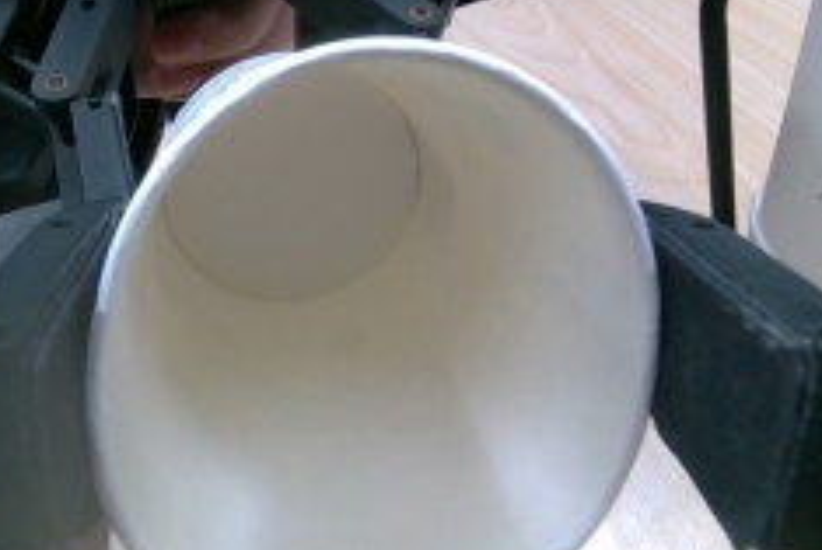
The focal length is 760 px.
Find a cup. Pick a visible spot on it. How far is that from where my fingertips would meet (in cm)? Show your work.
Where the fingertips would meet: at (362, 246), depth ≈ 11.2 cm
Cup: at (372, 341), depth ≈ 13.8 cm
Forward = object depth - fingertip depth = 13.8 - 11.2 = 2.6 cm
Right of the fingertips ≈ 0.4 cm
Down from the fingertips ≈ 1.9 cm
Distance = √(forward² + right² + down²) = √(2.6² + 0.4² + 1.9²) = 3.2 cm
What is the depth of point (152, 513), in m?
0.082
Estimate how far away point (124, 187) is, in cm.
13.6
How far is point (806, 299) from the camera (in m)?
0.071
